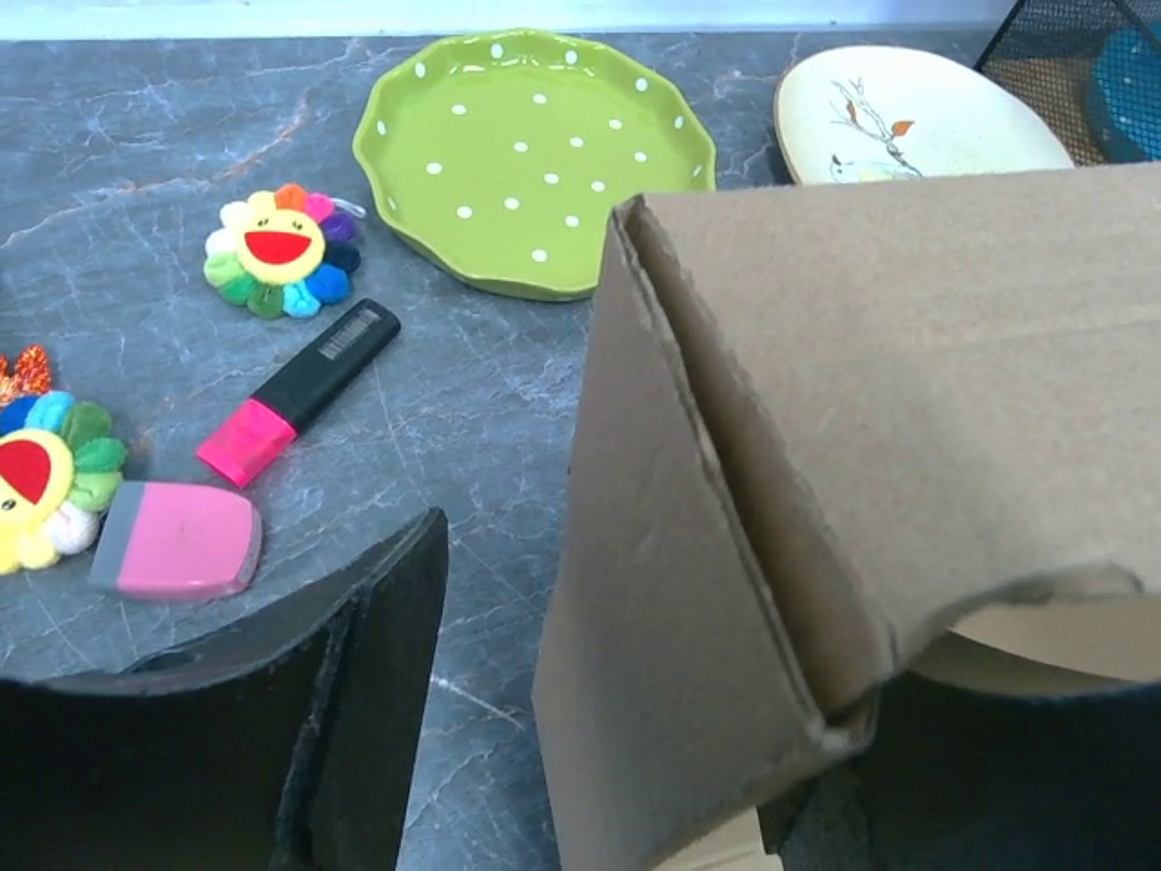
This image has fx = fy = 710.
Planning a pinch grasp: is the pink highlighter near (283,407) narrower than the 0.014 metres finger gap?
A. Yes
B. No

B.

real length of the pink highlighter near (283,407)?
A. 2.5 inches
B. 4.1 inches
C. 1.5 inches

B.

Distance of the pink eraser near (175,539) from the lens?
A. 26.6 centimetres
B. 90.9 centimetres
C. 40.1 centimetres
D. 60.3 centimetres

A.

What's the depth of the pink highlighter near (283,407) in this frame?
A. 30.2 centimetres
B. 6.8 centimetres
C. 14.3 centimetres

A.

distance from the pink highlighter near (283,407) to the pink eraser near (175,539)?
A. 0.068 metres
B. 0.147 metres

A.

